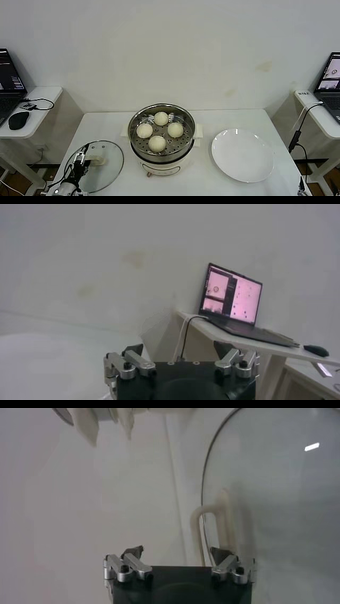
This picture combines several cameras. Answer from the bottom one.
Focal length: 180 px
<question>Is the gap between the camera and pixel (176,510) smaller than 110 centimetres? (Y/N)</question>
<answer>Y</answer>
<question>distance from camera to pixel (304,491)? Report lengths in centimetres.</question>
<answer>13.7 centimetres from the camera.</answer>
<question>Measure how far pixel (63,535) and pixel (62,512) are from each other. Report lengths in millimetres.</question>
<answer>I'd say 68 millimetres.</answer>
